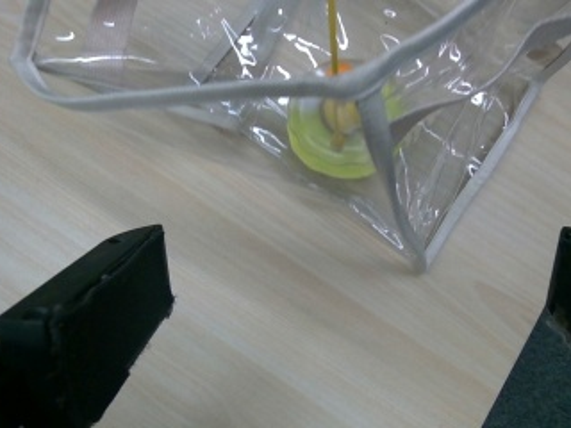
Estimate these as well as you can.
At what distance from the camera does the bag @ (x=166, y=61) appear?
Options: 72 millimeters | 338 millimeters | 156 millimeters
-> 338 millimeters
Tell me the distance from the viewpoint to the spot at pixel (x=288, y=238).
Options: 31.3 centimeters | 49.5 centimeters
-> 31.3 centimeters
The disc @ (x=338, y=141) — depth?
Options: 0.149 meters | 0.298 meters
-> 0.298 meters
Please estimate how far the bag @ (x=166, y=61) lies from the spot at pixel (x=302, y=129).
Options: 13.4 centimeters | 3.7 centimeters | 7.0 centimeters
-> 13.4 centimeters
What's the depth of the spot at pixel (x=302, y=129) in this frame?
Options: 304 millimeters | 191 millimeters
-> 304 millimeters
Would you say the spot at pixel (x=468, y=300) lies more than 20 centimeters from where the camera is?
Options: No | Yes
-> Yes
